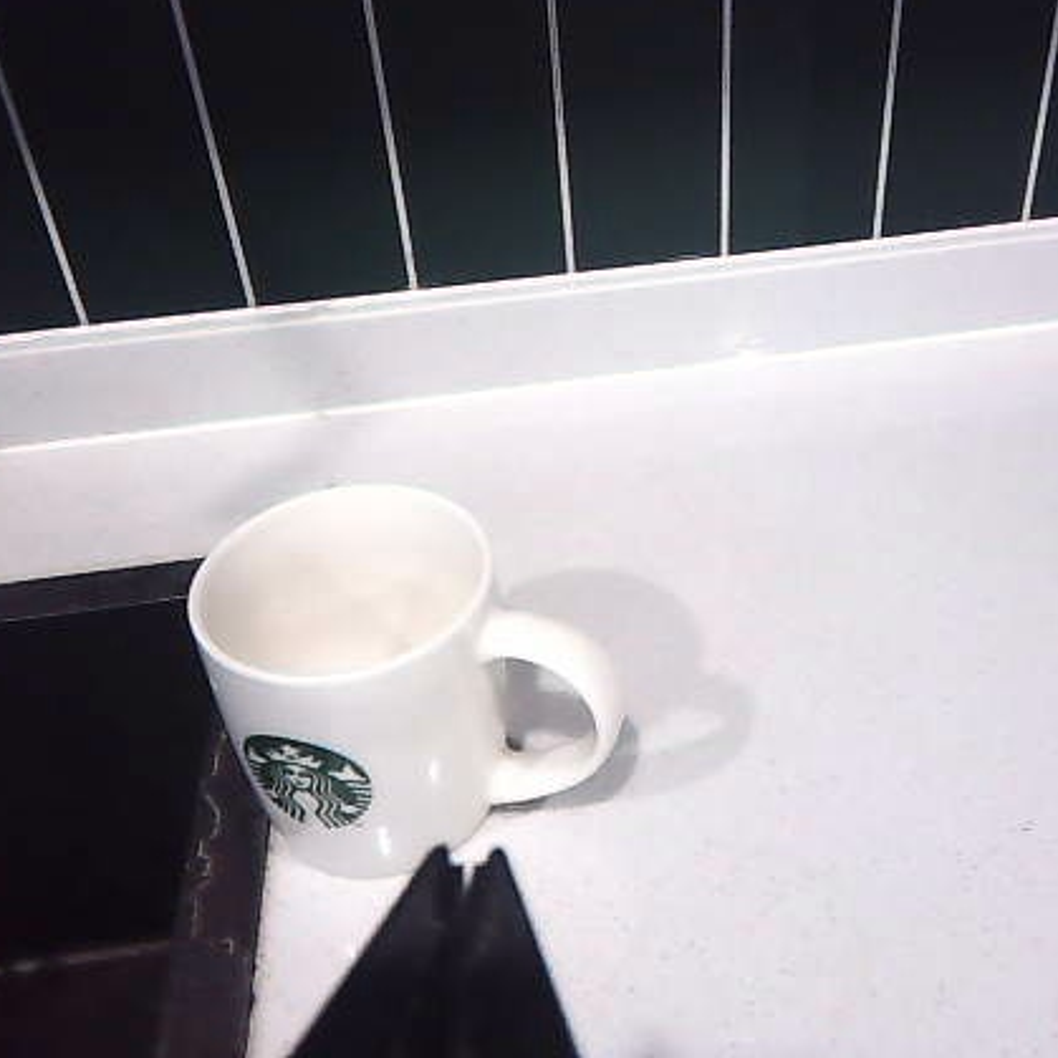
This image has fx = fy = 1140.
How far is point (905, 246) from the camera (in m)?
0.572
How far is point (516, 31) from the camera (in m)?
0.498
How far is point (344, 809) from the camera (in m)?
0.328
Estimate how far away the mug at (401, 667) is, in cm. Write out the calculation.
Actual span ≈ 11.5 cm
Edges: (310, 493), (481, 820)
Apparent span = √((481 - 310)² + (820 - 493)²) = 369 px
Depth = focal length × actual span / apparent span = 1140 × 11.5 / 369 = 35.5 cm
